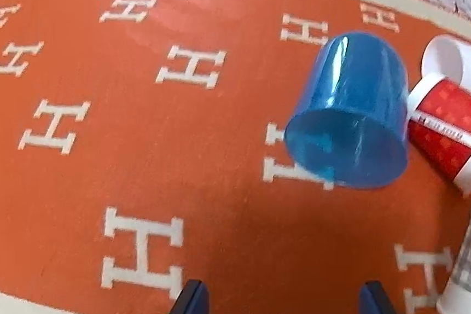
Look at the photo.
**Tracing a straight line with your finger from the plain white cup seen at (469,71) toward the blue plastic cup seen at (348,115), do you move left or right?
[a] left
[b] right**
[a] left

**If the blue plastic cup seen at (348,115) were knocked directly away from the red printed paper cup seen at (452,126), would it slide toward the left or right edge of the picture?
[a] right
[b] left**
[b] left

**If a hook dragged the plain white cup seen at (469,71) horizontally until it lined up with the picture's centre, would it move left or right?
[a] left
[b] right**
[a] left

